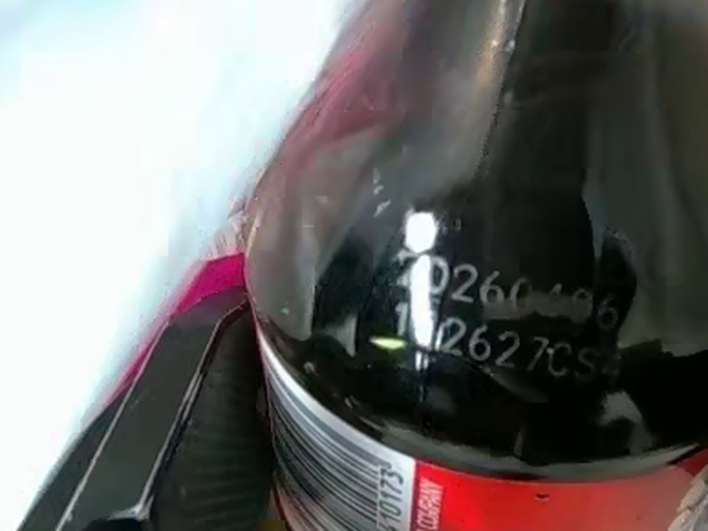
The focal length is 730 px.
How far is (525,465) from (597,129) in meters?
0.029

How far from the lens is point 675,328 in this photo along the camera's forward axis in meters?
0.061

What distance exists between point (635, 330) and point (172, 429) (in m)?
0.042

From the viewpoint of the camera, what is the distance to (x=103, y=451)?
0.221 ft

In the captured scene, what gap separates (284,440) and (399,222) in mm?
28

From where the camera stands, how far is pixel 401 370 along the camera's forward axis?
2.44 inches

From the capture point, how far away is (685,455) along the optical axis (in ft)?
0.212

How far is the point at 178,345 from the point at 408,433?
0.028m

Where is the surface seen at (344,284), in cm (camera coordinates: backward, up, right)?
(-6.4, -0.2, -0.1)

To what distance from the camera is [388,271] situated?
0.204ft

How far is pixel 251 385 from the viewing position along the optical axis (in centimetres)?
8.3

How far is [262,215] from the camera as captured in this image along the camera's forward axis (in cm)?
7.4

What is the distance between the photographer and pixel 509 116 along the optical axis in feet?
0.195

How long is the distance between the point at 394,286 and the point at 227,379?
0.025 metres

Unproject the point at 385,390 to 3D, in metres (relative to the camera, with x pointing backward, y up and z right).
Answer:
(-0.063, -0.011, 0.003)

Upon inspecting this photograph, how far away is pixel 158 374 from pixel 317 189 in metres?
0.025

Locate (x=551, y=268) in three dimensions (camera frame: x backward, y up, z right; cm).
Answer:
(-5.9, 0.0, 1.6)

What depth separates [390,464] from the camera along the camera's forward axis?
65 millimetres
